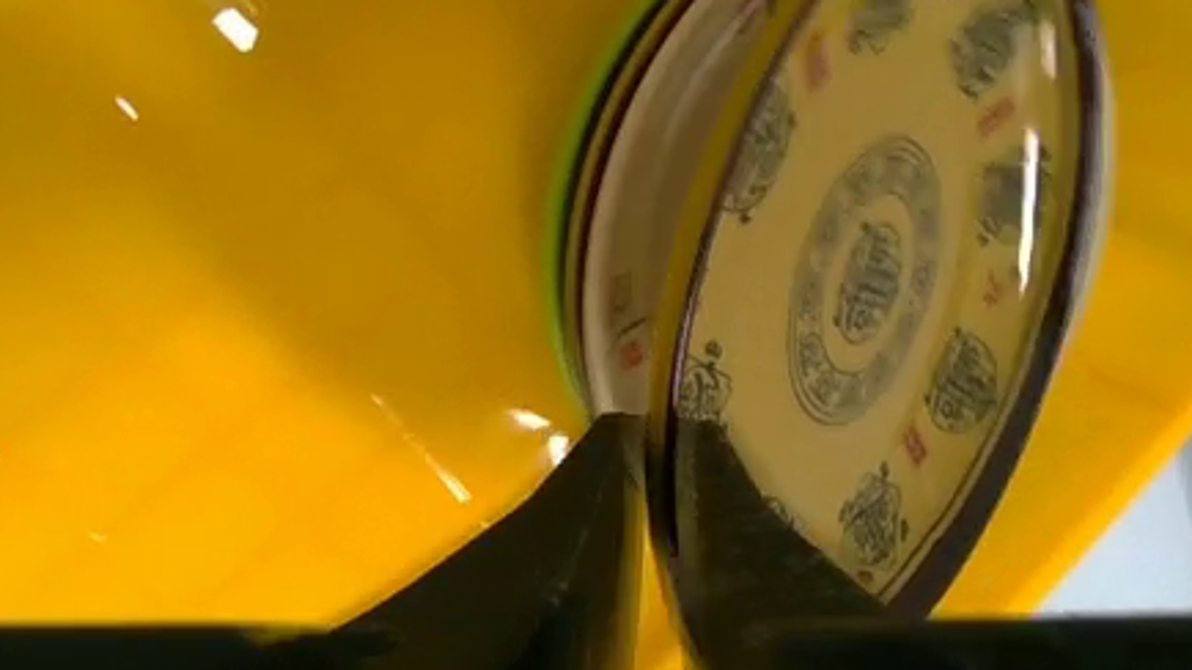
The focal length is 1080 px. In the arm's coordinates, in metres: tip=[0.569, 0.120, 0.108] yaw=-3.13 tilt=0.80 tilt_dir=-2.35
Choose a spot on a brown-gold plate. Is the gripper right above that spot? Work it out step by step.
Brown-gold plate: at (888, 262)
Spot straight below the gripper: (654, 437)
Error right in the picture ≈ 0.081 m
Error up in the picture ≈ 0.000 m
Picture right, in the arm's axes = (cos(yaw), sin(yaw)) = (cos(-3.13), sin(-3.13)) = (-1.000, -0.012)
Picture up, in the arm's axes = (-sin(yaw), cos(yaw)) = (0.012, -1.000)
Move = error right × picture right + error up × picture up = 0.081 × (-1.000, -0.012) + 0.000 × (0.012, -1.000) = (-0.081, -0.001) m
Target = tip + move = (0.569, 0.120) + (-0.081, -0.001) = (0.488, 0.119) m
Length of the move = √((-0.081)² + (-0.001)²) = 0.081 m
Lined up (within 0.02 m)? 0.081 ≥ 0.02, so no
